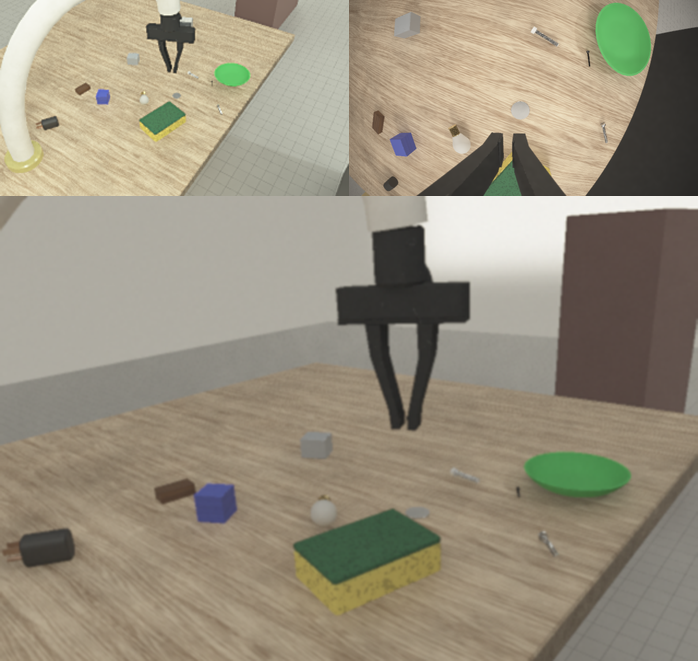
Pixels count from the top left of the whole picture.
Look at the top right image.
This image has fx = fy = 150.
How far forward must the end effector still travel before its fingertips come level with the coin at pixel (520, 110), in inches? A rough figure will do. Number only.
4
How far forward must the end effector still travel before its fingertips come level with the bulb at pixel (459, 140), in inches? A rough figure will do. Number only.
3
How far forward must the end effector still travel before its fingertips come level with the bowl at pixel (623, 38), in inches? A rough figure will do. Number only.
4
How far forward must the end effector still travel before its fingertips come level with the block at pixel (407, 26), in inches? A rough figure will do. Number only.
3
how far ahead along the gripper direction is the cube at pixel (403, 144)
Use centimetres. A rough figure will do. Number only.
6
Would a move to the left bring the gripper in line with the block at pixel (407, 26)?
yes
